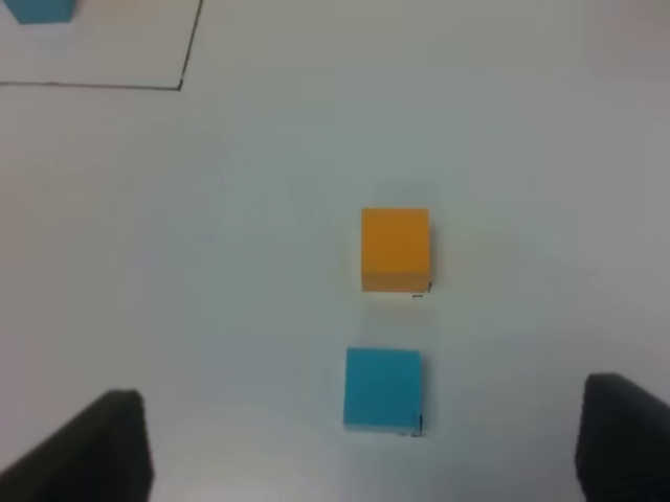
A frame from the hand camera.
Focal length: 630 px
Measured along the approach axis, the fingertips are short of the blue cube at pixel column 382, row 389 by 18.4 cm.
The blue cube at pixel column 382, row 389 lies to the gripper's right.
